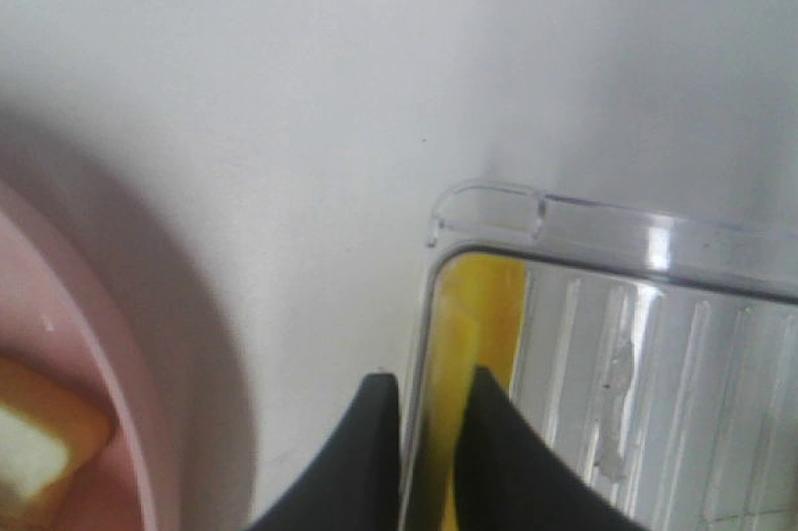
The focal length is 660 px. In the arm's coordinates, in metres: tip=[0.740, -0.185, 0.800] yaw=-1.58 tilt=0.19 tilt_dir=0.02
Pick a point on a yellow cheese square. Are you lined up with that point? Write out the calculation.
Yellow cheese square: at (486, 303)
Where the gripper would land: (412, 324)
Error right in the image: about 0.019 m
Error up in the image: about 0.007 m
Image right, in the arm's axes = (cos(yaw), sin(yaw)) = (cos(-1.58), sin(-1.58)) = (-0.009, -1.000)
Image up, in the arm's axes = (-sin(yaw), cos(yaw)) = (1.000, -0.009)
Move = error right * image right + error up * image up = 0.019 * (-0.009, -1.000) + 0.007 * (1.000, -0.009) = (0.007, -0.019) m
Goal = tip + move = (0.740, -0.185) + (0.007, -0.019) = (0.747, -0.204) m
Distance to move = sqrt(0.007^2 + (-0.019)^2) = 0.02025 m
Lined up (within 0.02 m)? 0.02025 >= 0.02, so no
